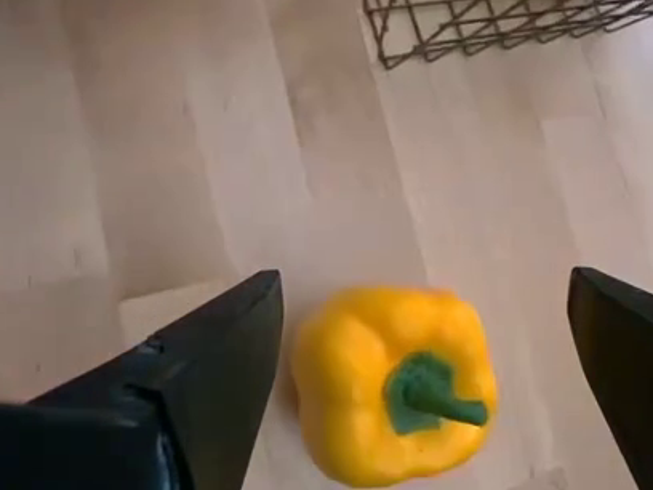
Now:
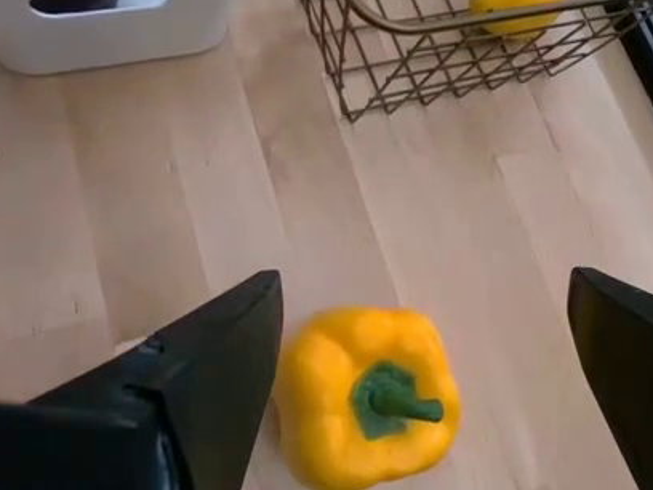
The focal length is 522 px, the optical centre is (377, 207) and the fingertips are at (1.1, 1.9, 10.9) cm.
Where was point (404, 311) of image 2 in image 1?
[443, 296]
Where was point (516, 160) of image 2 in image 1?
[560, 125]
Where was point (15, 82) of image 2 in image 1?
out of view
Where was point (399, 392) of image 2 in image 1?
[436, 386]
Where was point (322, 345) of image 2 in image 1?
[354, 330]
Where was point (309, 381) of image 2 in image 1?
[339, 370]
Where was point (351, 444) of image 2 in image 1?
[381, 440]
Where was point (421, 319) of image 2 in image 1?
[463, 306]
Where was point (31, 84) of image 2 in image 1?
out of view
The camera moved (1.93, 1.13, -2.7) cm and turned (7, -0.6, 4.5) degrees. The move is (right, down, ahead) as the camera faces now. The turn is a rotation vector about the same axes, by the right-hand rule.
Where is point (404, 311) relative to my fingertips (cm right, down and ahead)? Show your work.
Same point in image 1: (443, 296)
Lens distortion: small
Without the rotation = (443, 296) rotated by (-7, 0.6, -4.5) degrees = (460, 358)
Shift in x = 460 − 404 = 56 px
Pixels from centre = 460 − 377 = 83 px
Depth = (focal length × move right − pixels from centre × move ahead) / shift = (522 × 1.93 − 83 × (-2.7)) / 56 = (1007.46 − (-224.1)) / 56 = 1231.56 / 56 = 22.0 cm
Right of the camera = (x − centre x) × depth / focal length = (404 − 377) × 22.0 / 522 = 1.1 cm
Down from the camera = (y − centre y) × depth / focal length = (311 − 207) × 22.0 / 522 = 4.4 cm
Offset = (right, down, depth) − fingertips = (1.1, 4.4, 22.0) − (1.1, 1.9, 10.9) = (0.0, 2.5, 11.1) cm
Between the fingers? no
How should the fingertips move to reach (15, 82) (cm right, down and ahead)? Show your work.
Same point in image 1: out of view, so can't triangulate
Depth ≈ 26.8 cm
Right of the camera ≈ -18.9 cm
Down from the camera ≈ -6.5 cm
Offset = (right, down, depth) − fingertips = (-18.9, -6.5, 26.8) − (1.1, 1.9, 10.9) = (-20.0, -8.4, 15.9) cm
Between the fingers? no
